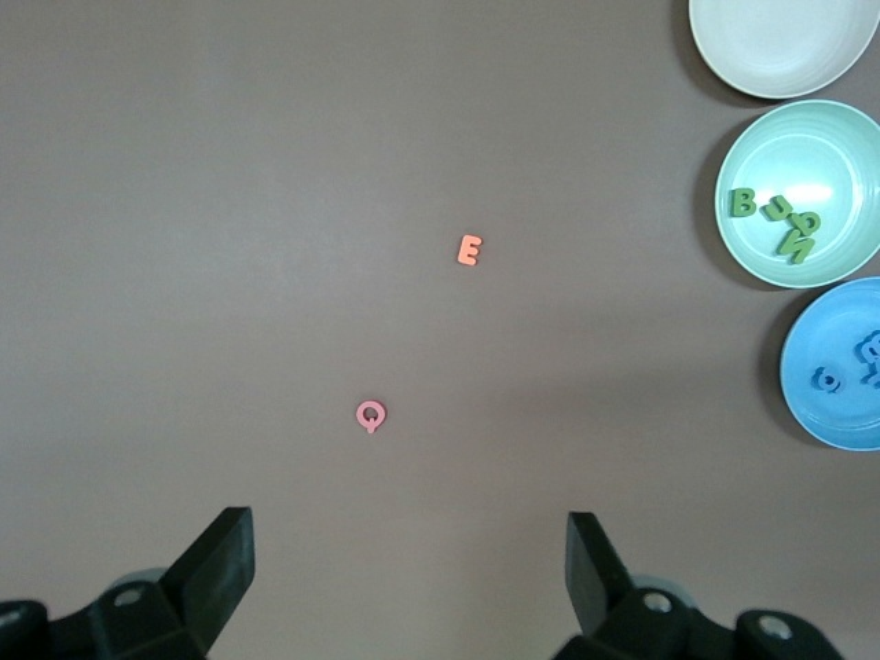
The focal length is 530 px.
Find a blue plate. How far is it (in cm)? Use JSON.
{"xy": [829, 365], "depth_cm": 60.9}
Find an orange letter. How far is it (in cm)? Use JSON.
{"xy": [469, 250], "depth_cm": 60.0}
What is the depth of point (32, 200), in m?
0.607
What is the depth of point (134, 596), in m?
0.104
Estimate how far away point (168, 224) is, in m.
0.608
